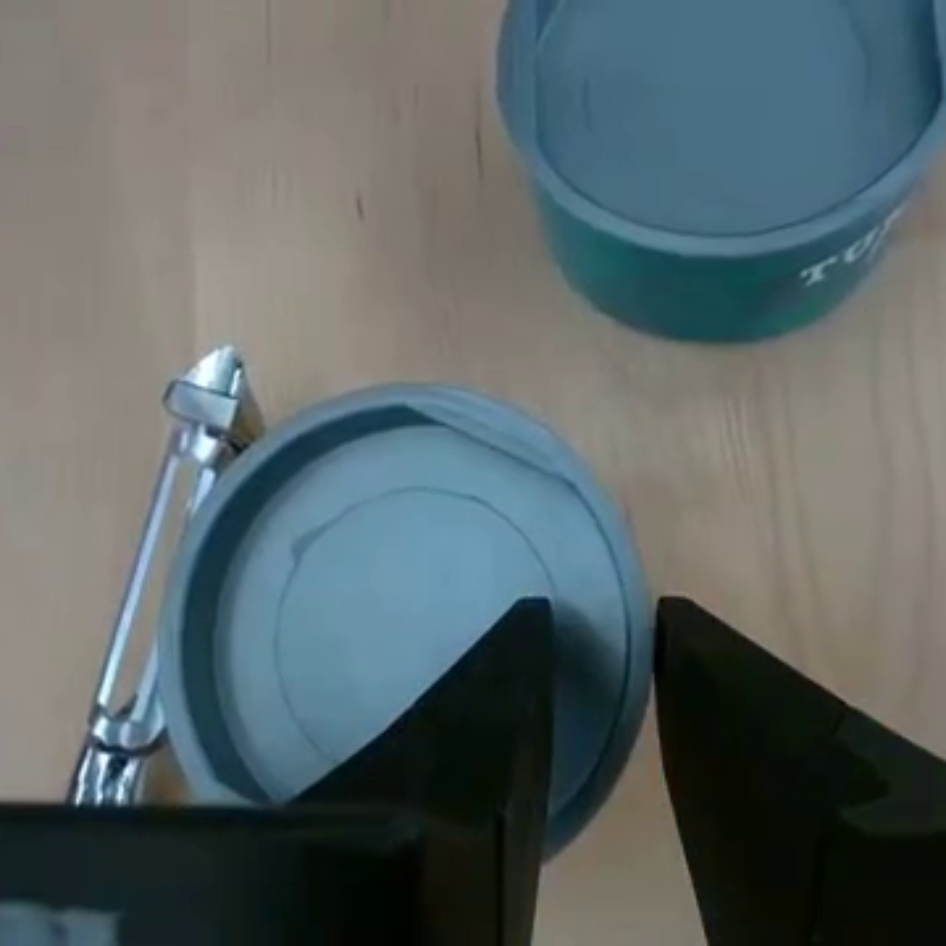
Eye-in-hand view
Where do I need to move, side to side and up and down, to be pointing at the teal can, in millimeters? Use a full sentence. Answer: In the plane at right angles to the fingers, the tool must move to align with the teal can by 20 millimetres to the right and 57 millimetres up.
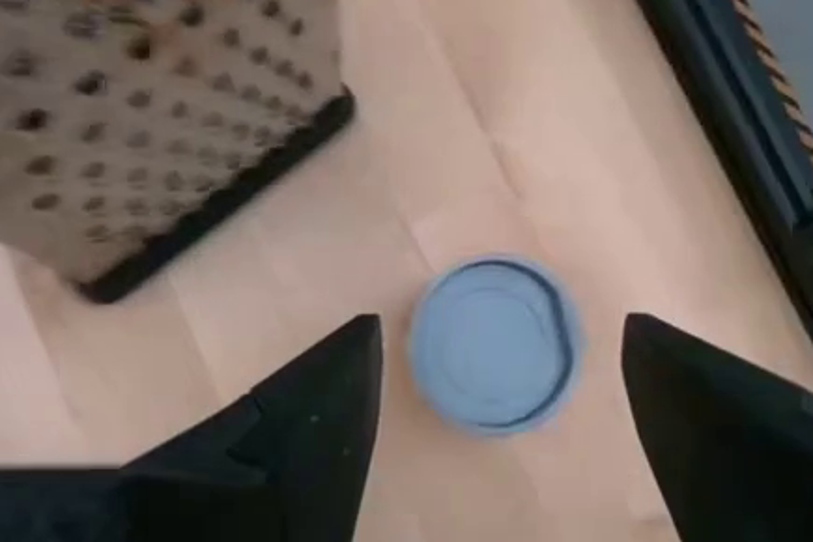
Where do I need to move, side to side and up and down, to be pointing at the grater, in millimeters? Use a full sentence. Answer: In the plane at right angles to the fingers, the tool must move to align with the grater by 89 millimetres to the left and 43 millimetres up.
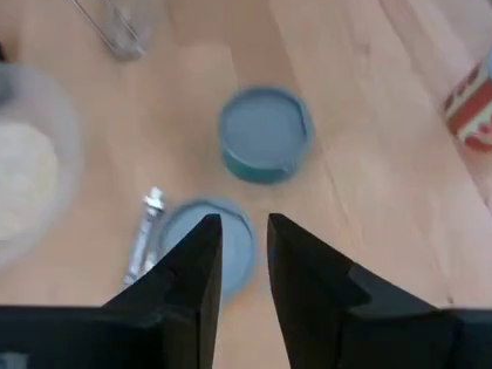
Where do I need to move, side to side and up and down, to be pointing at the small metal can opener seen at (142, 234), in millimeters? Use a full sentence. Answer: In the plane at right angles to the fingers, the tool must move to align with the small metal can opener seen at (142, 234) by 54 millimetres to the left and 78 millimetres down.
